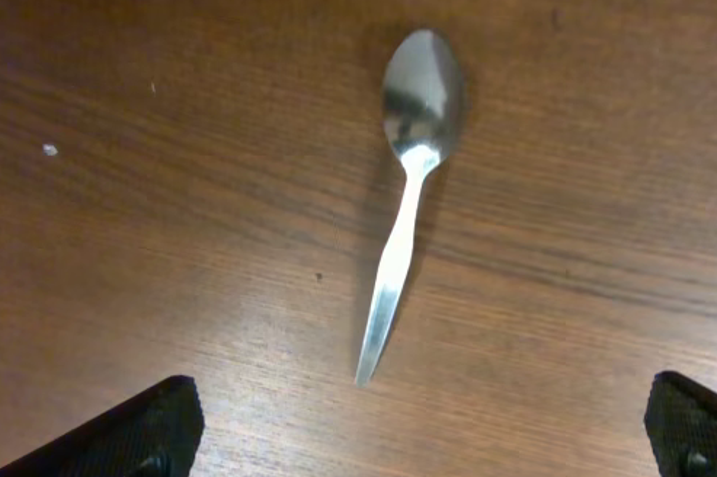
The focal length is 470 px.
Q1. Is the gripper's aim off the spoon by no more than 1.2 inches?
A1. No.

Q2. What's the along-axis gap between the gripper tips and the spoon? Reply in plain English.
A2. The spoon: 3.2 inches.

